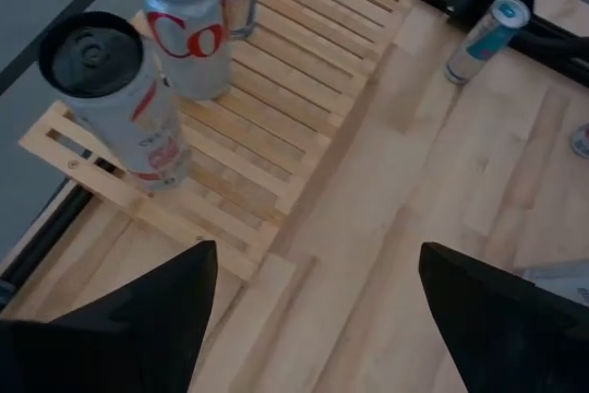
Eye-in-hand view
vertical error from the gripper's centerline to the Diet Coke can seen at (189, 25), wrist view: Up: 0.09 m
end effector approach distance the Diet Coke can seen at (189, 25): 0.19 m
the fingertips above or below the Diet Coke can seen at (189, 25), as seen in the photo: Below
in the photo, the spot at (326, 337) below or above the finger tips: Below
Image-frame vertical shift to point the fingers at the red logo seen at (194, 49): Up
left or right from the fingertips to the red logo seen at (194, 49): Left
